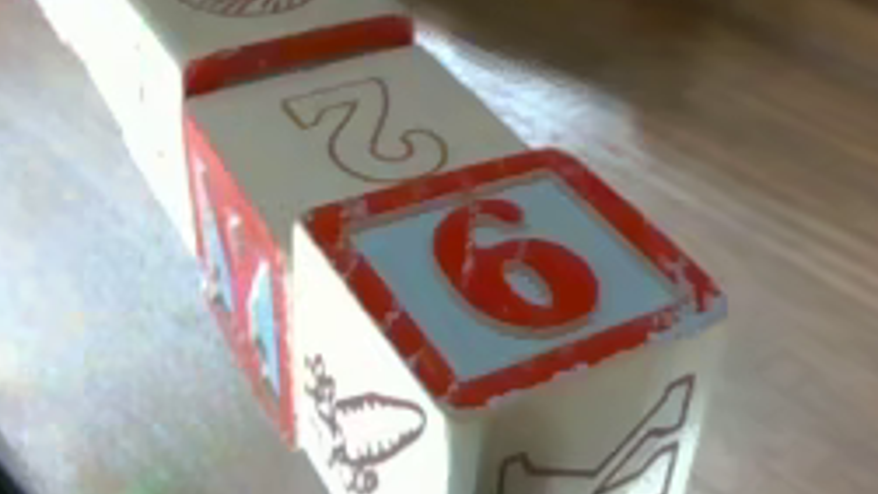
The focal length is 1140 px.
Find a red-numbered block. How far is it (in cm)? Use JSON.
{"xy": [505, 313], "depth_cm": 9.5}
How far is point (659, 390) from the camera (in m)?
0.098
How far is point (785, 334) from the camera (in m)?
0.145
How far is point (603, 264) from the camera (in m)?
0.102
